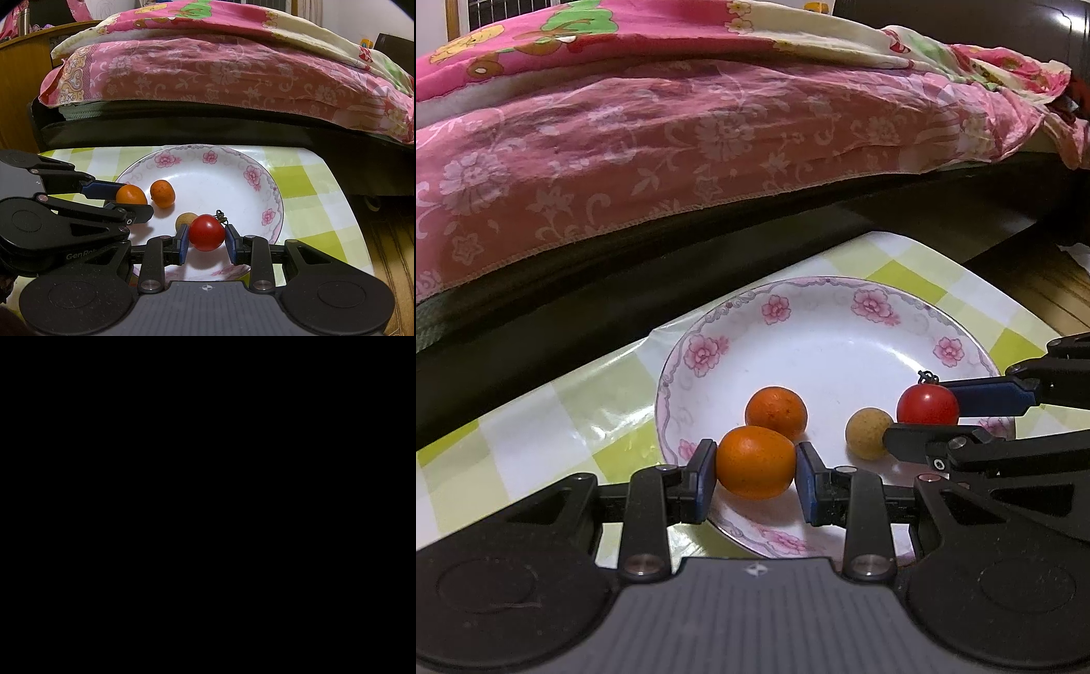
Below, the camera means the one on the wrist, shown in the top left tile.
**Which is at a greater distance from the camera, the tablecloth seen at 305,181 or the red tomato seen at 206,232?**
the tablecloth

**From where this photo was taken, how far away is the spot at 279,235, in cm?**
14.8 centimeters

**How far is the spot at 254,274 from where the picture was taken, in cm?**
6.3 centimeters

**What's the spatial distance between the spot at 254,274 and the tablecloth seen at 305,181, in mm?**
212 millimeters

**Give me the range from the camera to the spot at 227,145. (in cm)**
29.1 centimeters

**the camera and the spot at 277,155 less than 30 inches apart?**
yes

